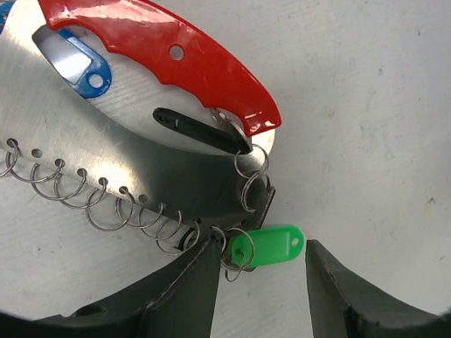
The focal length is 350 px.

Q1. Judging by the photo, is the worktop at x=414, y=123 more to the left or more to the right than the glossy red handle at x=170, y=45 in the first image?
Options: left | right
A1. right

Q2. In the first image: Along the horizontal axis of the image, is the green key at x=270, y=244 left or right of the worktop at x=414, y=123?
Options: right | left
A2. left

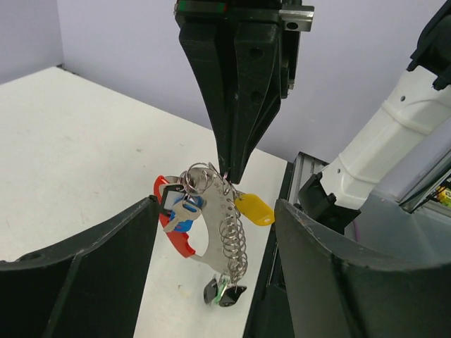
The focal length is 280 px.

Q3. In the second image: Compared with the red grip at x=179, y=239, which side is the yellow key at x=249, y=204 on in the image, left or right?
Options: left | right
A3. right

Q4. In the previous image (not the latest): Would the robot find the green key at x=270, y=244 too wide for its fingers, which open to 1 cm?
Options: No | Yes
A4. Yes

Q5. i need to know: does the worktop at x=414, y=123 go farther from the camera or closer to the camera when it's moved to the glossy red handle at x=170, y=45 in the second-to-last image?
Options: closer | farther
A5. closer

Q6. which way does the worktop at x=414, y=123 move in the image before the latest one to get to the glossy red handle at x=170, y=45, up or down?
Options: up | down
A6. up

